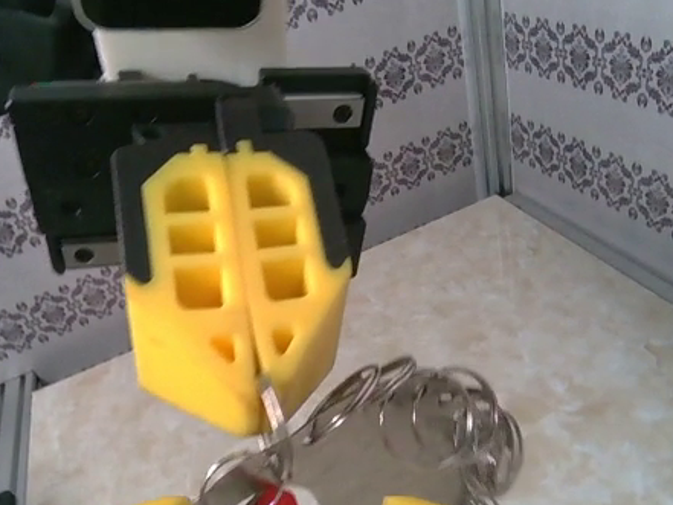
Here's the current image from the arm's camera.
Q1. Is the separation between point (159, 482) and the camera under 10 inches?
A. No
B. Yes
A1. A

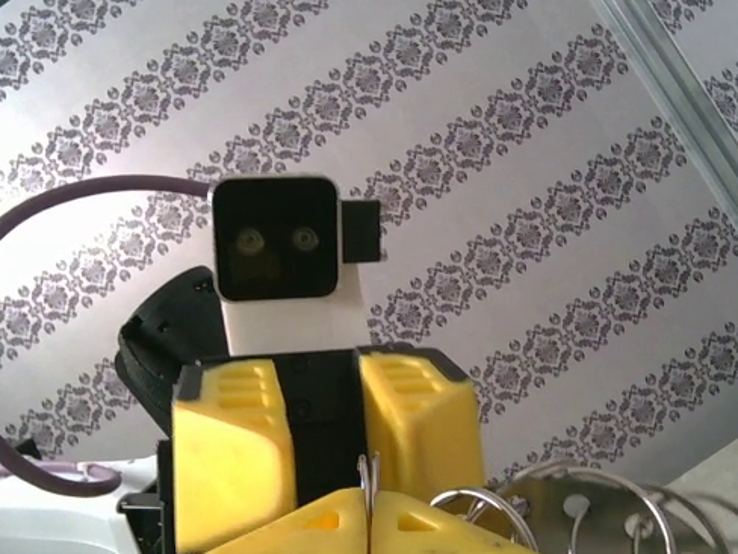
Q2. Is the separation between point (188, 339) and the camera under 6 inches?
A. No
B. Yes
A2. A

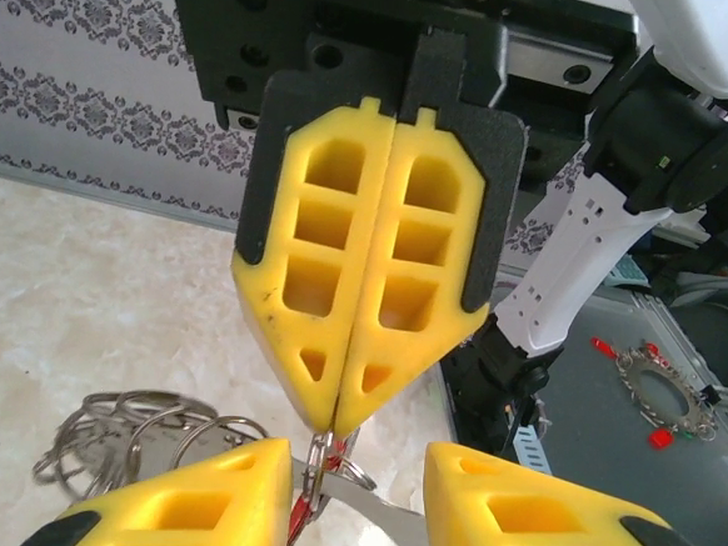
Q3. Is the separation between point (587, 16) and the camera under 3.3 inches?
A. Yes
B. No
A3. B

